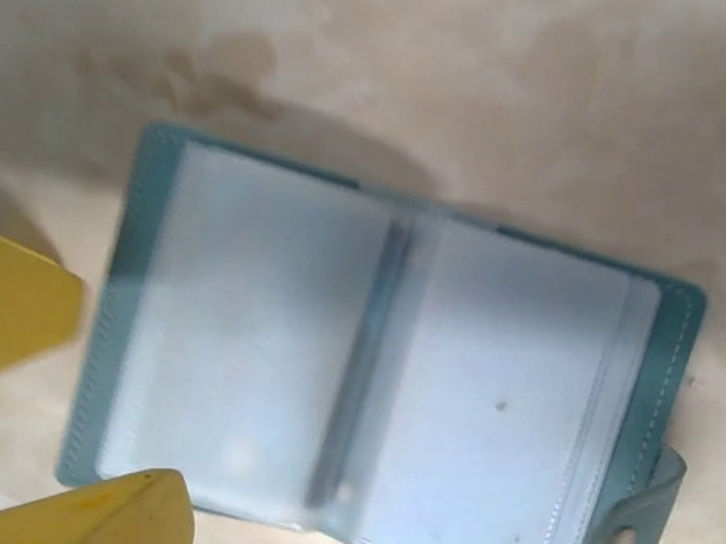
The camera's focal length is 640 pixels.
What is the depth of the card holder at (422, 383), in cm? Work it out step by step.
Real span ≈ 10.2 cm
Edges: (339, 538), (442, 209)
Span in the image = √((442 - 339)² + (538 - 209)²) = 345 px
Depth = focal length · real span / span in the image = 640 · 10.2 / 345 = 18.9 cm
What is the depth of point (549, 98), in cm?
17.7
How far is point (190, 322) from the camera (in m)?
0.17
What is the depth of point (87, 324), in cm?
21.0
